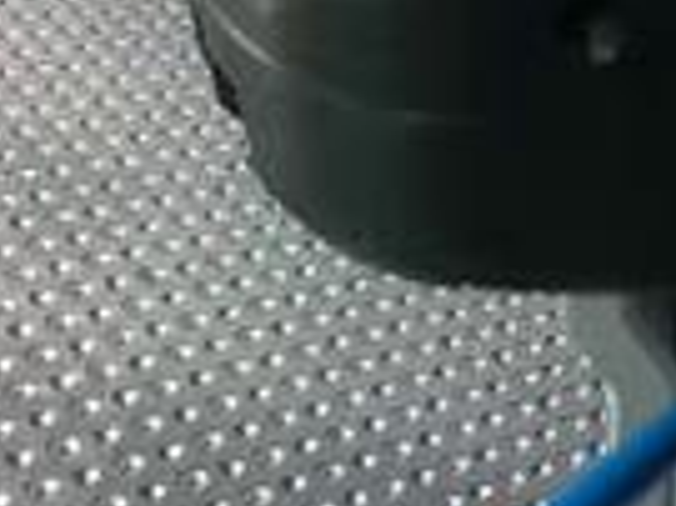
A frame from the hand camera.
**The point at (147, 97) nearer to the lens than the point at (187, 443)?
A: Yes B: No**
B

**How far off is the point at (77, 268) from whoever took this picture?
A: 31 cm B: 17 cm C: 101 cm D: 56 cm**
D

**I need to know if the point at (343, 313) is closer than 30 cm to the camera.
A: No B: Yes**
A

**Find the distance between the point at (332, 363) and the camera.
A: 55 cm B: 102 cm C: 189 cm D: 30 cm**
A

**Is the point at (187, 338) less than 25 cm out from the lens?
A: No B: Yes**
A

